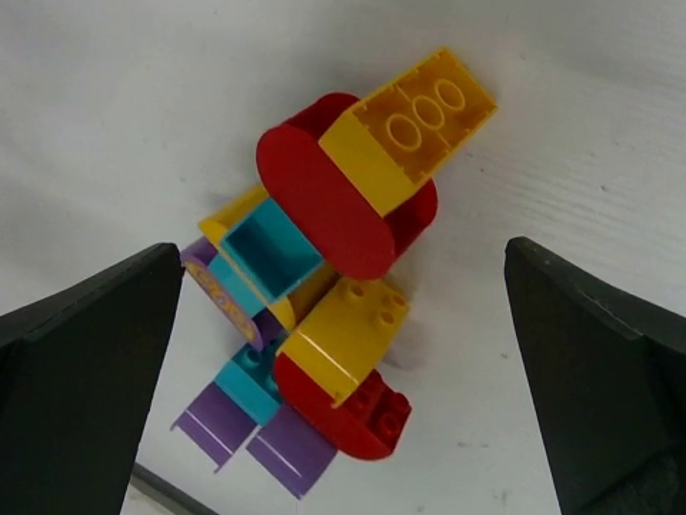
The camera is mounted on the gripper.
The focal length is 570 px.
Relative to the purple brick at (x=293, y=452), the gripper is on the right.
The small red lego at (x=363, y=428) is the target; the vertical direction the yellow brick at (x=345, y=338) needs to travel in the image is down.
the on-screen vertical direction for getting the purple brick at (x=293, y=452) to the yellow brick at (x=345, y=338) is up
